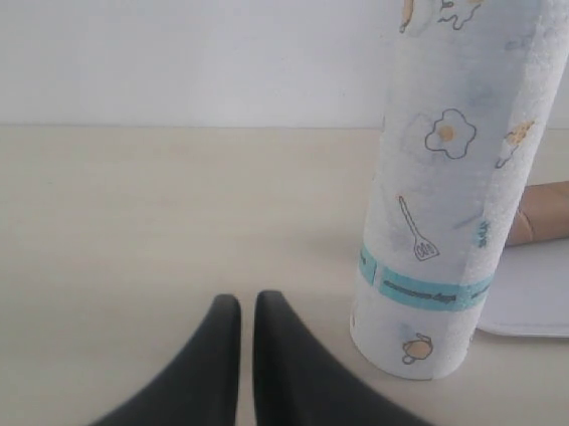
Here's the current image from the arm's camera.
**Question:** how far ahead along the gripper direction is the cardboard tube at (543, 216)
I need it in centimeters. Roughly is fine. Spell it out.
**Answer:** thirty-one centimetres

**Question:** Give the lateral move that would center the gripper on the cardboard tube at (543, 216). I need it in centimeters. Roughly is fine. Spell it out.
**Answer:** right by twenty-five centimetres

